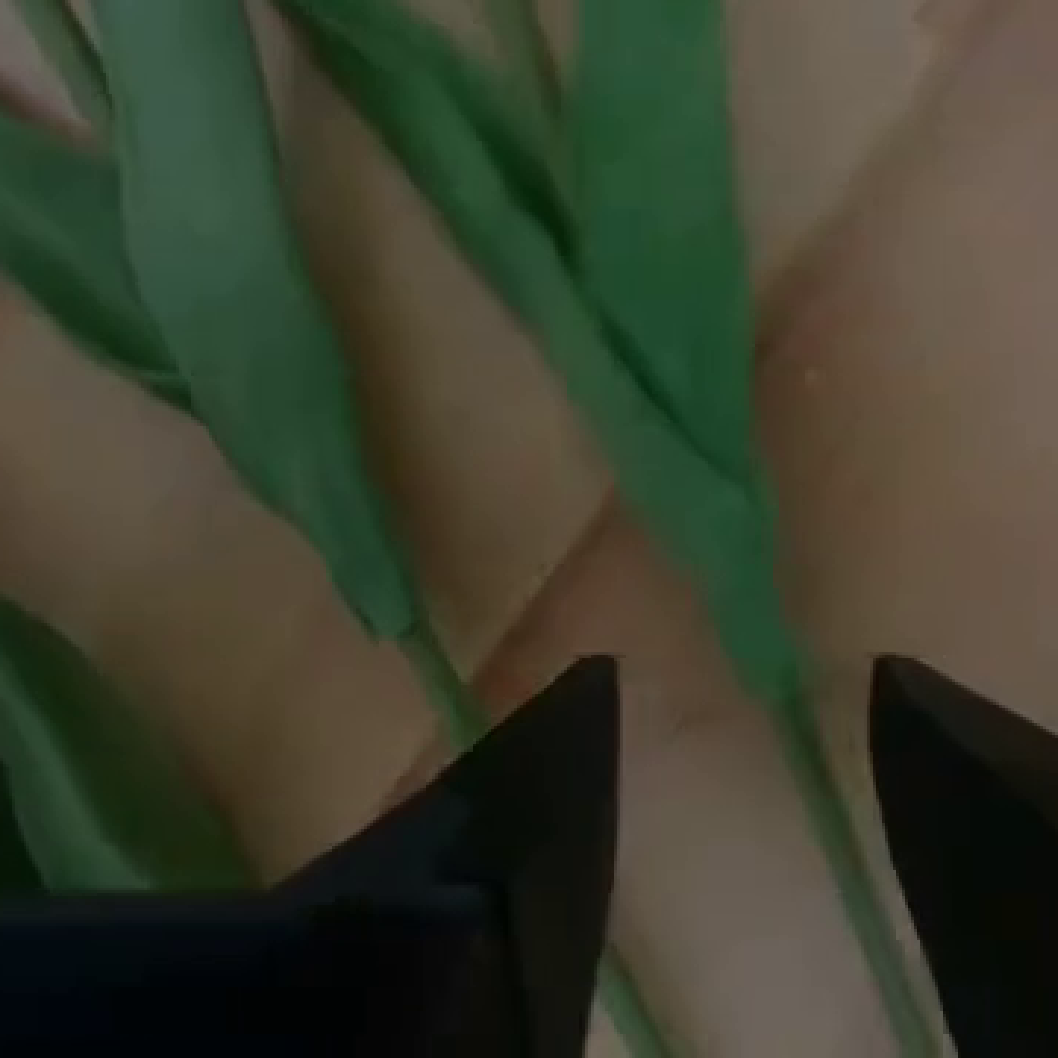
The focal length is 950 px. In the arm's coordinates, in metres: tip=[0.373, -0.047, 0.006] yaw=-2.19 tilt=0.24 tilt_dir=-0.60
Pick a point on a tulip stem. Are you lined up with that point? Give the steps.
Tulip stem: pixel (806, 771)
Going straight down, the gripper lands at: (748, 679)
Gap right in the picture ~ 0.008 m
Gap up in the picture ~ -0.013 m
Picture right, in the arm's axes = (cos(yaw), sin(yaw)) = (cos(-2.19), sin(-2.19)) = (-0.580, -0.814)
Picture up, in the arm's axes = (-sin(yaw), cos(yaw)) = (0.814, -0.580)
Move = gap right * picture right + gap up * picture up = 0.008 * (-0.580, -0.814) + (-0.013) * (0.814, -0.580) = (-0.015, 0.001) m
New position = tip + move = (0.373, -0.047) + (-0.015, 0.001) = (0.358, -0.046) m
Distance to move = sqrt((-0.015)**2 + 0.001**2) = 0.015 m
Lined up (within 0.02 m)? 0.015 < 0.02, so yes
